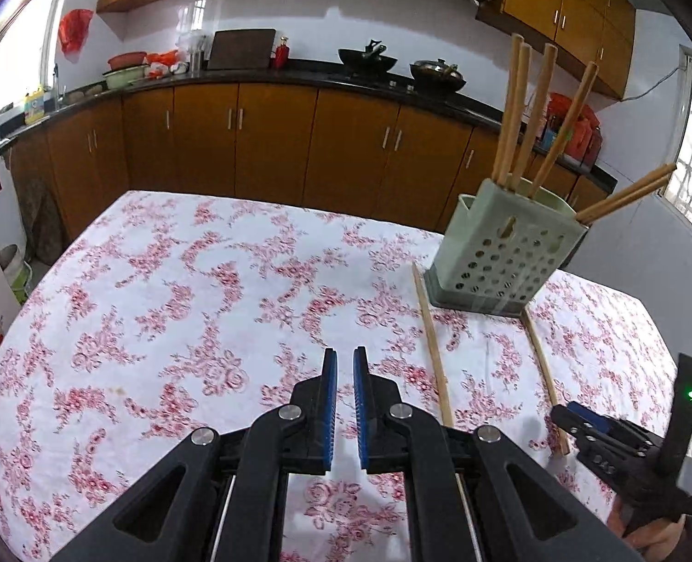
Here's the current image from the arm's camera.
[request] Distance from camera to the pale green perforated utensil holder at pixel (x=503, y=251): does it exceed 4 inches? True or false?
[reply] True.
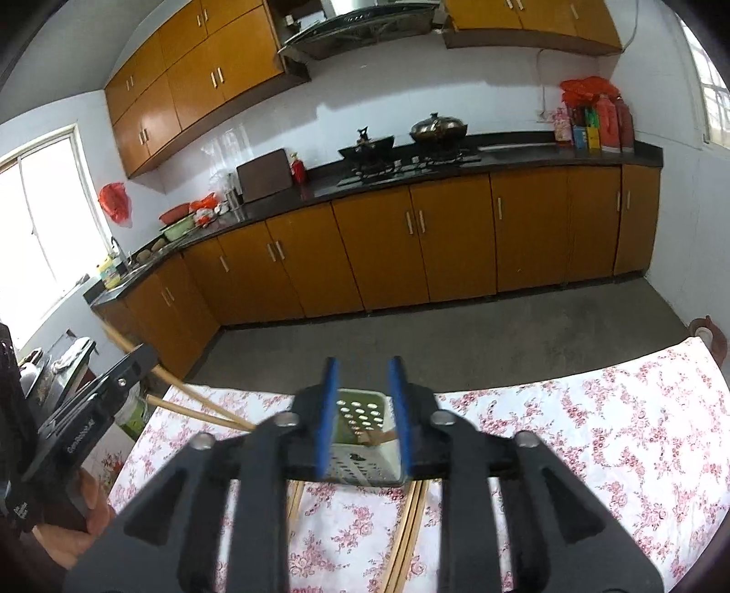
[request] Distance from camera to the spot at (x=520, y=109): does it exceed 20 inches? True or false?
[reply] True.
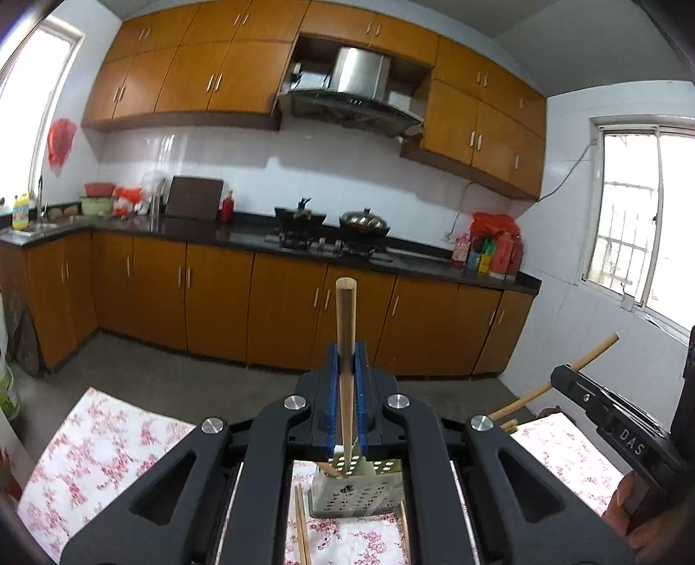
[request] Distance from camera to the spot at (x=438, y=167): does it exceed 100 inches? True or false?
[reply] False.
